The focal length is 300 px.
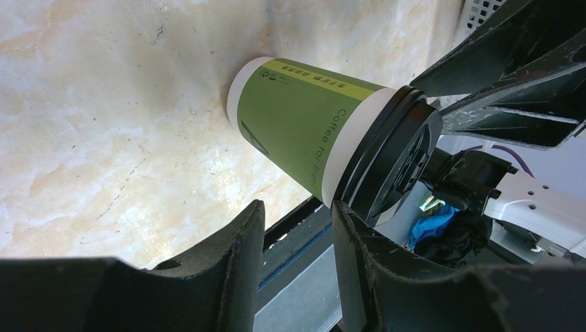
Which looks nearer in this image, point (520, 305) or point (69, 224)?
point (520, 305)

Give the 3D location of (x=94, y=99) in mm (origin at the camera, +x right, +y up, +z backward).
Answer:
(-106, 34, -154)

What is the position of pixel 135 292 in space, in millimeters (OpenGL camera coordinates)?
(-21, -17, -39)

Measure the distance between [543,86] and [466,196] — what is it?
308 mm

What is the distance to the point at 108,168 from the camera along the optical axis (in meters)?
0.177

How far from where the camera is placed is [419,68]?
401 millimetres

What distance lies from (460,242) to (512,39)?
0.807m

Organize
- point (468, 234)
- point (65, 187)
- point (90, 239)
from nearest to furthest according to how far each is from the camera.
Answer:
point (65, 187) < point (90, 239) < point (468, 234)

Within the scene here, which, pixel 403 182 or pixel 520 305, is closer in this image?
pixel 520 305

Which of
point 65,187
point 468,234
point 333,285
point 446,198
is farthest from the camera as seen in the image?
point 468,234

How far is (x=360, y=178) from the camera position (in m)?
0.136

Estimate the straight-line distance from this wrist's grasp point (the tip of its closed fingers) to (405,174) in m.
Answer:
0.063

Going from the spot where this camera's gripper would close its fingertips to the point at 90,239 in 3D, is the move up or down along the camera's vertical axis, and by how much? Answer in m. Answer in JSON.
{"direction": "down", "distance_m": 0.029}

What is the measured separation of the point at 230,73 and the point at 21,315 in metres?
0.190

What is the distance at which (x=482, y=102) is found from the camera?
16.8cm

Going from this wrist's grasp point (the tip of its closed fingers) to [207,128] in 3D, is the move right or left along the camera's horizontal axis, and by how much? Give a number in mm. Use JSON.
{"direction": "left", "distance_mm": 64}

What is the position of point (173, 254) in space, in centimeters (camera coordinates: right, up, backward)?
(-10.7, -7.6, -25.4)

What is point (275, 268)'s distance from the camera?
39.9 centimetres

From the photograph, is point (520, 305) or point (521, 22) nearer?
point (520, 305)

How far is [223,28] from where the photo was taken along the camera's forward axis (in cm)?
18.3

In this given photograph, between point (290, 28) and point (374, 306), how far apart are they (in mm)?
204

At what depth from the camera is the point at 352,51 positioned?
282 millimetres

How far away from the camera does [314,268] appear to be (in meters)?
0.491

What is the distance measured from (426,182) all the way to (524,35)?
0.334m

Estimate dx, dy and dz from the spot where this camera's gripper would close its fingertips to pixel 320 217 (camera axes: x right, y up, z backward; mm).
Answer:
(31, -52, -267)

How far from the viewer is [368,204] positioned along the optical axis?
140 millimetres

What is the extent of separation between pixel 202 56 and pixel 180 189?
9.8cm
